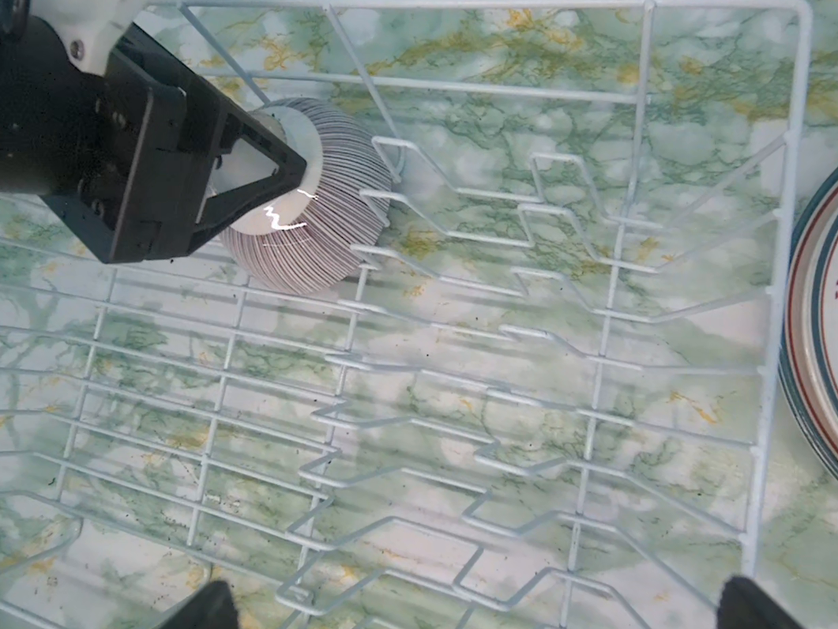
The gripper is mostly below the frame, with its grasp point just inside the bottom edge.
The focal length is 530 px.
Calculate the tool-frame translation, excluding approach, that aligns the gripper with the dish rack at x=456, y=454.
Left: 0.8 centimeters, down: 12.7 centimeters

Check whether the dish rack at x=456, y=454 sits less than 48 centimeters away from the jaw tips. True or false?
True

